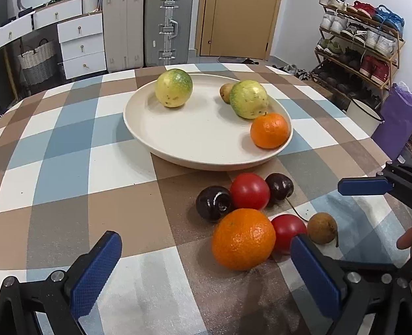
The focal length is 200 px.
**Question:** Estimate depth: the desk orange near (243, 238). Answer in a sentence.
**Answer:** The depth is 110 millimeters.

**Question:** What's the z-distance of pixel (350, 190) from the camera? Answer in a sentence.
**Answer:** The depth is 165 millimeters.

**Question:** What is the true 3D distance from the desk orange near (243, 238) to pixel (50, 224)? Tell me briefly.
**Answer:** Roughly 156 millimeters in a straight line.

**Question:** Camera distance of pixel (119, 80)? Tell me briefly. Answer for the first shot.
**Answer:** Maybe 325 millimeters.

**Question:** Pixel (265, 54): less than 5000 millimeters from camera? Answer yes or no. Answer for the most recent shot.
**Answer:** yes

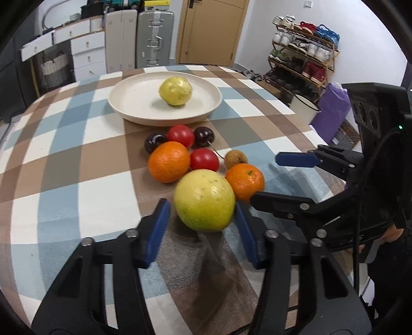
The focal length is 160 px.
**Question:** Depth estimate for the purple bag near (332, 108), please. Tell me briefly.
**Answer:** 873 millimeters from the camera.

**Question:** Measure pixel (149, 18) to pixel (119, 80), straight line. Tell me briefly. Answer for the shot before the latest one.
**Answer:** roughly 1201 millimeters

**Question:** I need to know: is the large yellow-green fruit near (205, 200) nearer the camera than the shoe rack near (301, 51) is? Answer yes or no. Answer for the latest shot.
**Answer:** yes

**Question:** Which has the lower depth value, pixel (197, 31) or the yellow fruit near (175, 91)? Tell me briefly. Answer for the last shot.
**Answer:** The yellow fruit near (175, 91), I think.

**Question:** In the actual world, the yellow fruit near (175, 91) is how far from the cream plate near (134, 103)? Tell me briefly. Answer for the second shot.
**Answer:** ~82 millimeters

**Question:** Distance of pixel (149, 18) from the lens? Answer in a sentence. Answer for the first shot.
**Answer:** It's about 1098 millimeters away.

